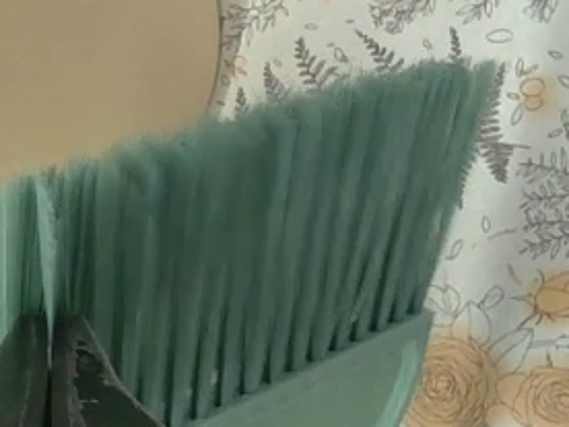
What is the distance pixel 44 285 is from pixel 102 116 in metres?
0.251

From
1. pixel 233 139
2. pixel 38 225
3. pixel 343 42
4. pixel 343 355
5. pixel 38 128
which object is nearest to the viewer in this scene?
pixel 38 225

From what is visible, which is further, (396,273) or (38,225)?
(396,273)

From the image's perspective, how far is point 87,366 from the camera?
0.113m

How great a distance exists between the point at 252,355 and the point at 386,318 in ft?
0.145

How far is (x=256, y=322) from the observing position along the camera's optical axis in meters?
0.186

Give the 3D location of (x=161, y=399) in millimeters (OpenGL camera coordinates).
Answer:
(-24, -36, -171)

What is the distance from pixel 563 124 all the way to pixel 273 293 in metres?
0.228

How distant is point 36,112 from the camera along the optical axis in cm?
35.0

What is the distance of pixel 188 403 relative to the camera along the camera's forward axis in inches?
7.14

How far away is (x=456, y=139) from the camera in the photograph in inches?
8.35

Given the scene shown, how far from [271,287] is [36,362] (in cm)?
7.8

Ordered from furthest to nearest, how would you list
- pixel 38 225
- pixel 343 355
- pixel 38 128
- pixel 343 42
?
pixel 343 42 → pixel 38 128 → pixel 343 355 → pixel 38 225

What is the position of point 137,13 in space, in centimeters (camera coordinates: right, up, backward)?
(-6.4, 8.7, -38.4)

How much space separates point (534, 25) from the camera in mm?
395

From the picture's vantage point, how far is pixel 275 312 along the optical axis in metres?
0.193

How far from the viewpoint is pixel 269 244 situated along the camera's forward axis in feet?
0.596

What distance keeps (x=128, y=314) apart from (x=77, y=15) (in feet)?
0.725

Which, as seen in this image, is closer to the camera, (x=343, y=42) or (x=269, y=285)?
(x=269, y=285)

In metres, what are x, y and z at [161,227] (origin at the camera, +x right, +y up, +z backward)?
(-0.022, -0.003, -0.160)

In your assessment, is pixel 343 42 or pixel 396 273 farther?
pixel 343 42

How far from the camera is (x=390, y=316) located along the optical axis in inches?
8.84
